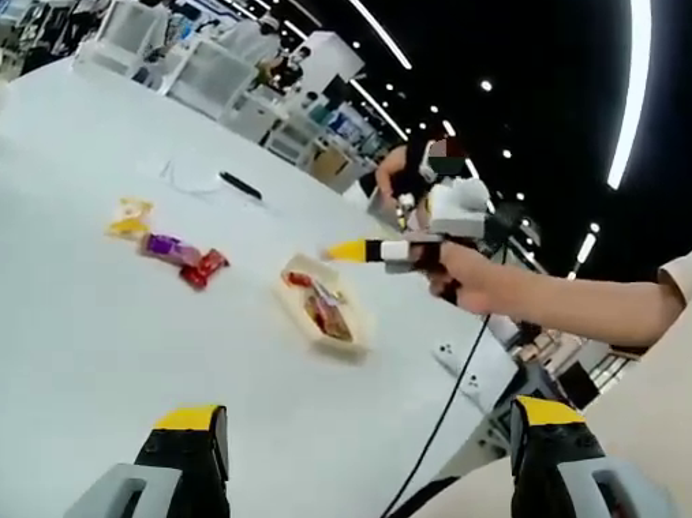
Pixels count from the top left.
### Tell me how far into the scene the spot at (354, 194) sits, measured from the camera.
Maybe 1.854 metres.

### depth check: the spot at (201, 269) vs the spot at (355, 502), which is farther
The spot at (201, 269) lies farther out.

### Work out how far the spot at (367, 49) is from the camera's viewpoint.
4.506 metres, roughly.

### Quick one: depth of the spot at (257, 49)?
About 1.746 metres.

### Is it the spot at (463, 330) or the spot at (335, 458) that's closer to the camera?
The spot at (335, 458), by the look of it.

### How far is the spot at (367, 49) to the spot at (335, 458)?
roughly 6.027 metres

